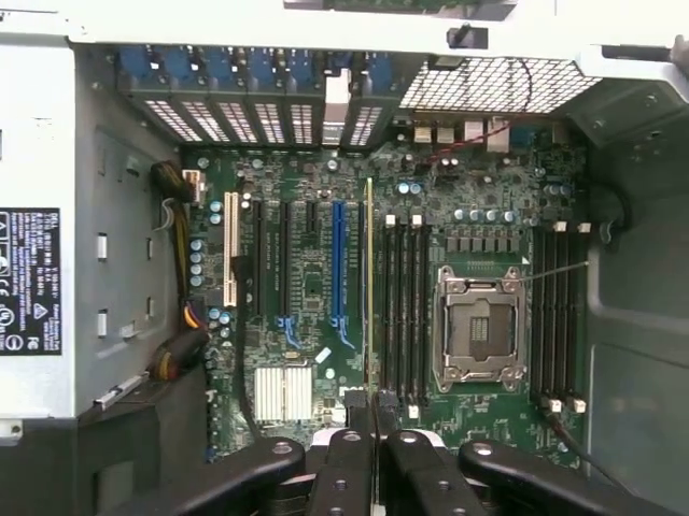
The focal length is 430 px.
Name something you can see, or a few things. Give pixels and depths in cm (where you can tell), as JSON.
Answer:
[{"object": "ram", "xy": [368, 280]}, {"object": "empty processor socket", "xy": [476, 328], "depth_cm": 34.2}]

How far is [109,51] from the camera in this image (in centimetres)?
21.0

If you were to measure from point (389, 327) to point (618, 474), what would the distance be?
0.664 feet

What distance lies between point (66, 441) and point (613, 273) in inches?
14.45

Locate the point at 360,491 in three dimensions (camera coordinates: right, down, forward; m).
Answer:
(0.003, 0.045, 0.083)

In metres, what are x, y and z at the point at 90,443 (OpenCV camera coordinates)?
(-0.113, 0.081, 0.187)

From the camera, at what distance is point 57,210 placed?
182 mm

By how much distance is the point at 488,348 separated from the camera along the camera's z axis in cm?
34.2

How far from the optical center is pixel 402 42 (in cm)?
18.7

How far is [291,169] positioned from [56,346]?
0.671ft

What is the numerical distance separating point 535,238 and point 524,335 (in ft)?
0.265

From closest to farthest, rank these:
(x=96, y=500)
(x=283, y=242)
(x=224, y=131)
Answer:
(x=96, y=500) < (x=224, y=131) < (x=283, y=242)

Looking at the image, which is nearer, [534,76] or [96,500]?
[96,500]

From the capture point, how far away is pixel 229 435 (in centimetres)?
33.2

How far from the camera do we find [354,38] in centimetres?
18.5

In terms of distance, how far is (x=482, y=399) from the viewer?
0.345 metres

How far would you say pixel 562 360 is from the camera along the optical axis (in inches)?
13.63

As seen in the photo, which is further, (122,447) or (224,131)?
(224,131)
